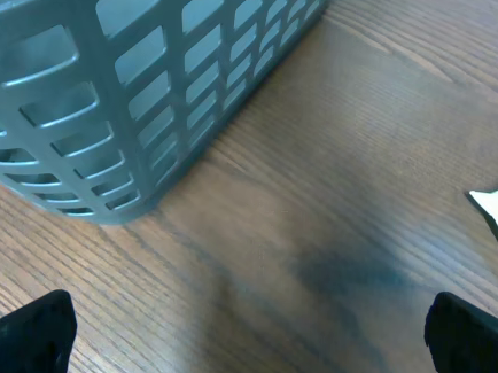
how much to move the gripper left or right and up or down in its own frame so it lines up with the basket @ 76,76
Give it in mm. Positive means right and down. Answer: [-52, -51]
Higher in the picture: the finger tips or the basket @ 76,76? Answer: the basket @ 76,76
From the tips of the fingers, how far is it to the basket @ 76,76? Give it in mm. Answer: 86
